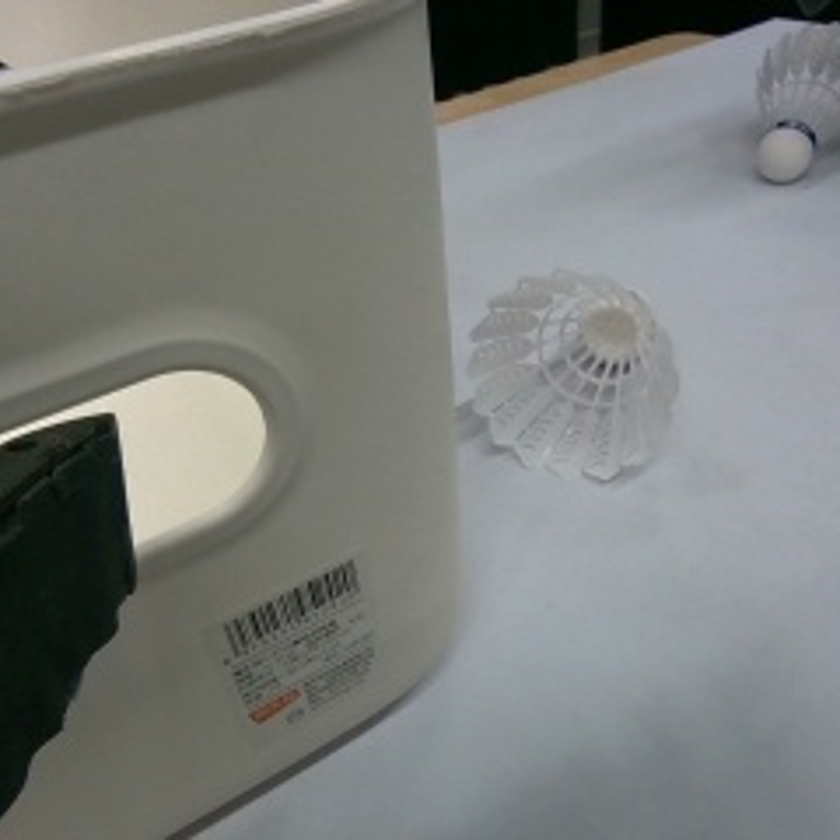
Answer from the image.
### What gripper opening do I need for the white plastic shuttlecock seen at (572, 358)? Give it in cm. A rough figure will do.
7

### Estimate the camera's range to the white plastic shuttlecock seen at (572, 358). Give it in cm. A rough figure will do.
27

